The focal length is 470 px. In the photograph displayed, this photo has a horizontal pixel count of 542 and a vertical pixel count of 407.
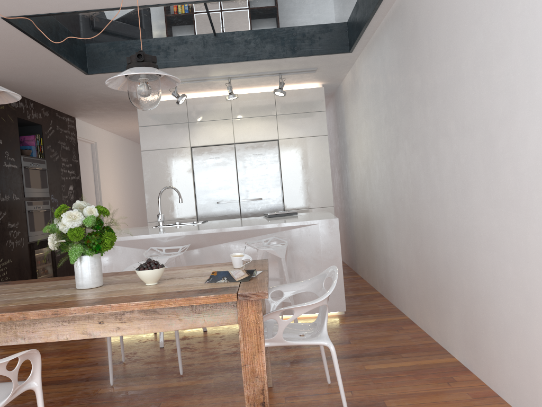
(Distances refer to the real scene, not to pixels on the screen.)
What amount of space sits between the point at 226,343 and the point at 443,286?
169 cm

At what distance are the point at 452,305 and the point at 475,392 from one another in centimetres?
60

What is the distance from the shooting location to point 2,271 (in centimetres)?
472

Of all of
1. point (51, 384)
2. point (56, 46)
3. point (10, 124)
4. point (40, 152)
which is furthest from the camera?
point (40, 152)

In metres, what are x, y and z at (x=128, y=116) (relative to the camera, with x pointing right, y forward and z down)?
(-2.18, 7.20, -1.33)

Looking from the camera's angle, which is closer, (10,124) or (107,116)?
(10,124)

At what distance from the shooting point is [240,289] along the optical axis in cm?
199

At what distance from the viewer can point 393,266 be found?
431 cm

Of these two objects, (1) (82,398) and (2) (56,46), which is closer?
(1) (82,398)

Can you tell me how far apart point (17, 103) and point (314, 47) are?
3369 mm

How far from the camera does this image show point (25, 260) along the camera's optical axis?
204 inches

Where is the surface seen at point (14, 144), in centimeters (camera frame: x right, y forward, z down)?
(-281, 515, -64)

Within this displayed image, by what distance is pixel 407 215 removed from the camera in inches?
147

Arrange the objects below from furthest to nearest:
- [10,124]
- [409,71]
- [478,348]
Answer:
[10,124], [409,71], [478,348]

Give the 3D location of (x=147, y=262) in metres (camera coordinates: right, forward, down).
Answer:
(-0.60, 2.29, 0.29)

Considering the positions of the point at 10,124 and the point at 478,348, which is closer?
the point at 478,348

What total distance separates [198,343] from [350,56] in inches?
128

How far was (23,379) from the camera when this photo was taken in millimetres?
3242

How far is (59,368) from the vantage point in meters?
3.42

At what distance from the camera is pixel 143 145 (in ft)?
19.6

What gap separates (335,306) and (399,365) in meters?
1.23

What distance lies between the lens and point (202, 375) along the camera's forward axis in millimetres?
3025

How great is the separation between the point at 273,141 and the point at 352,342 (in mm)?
3196
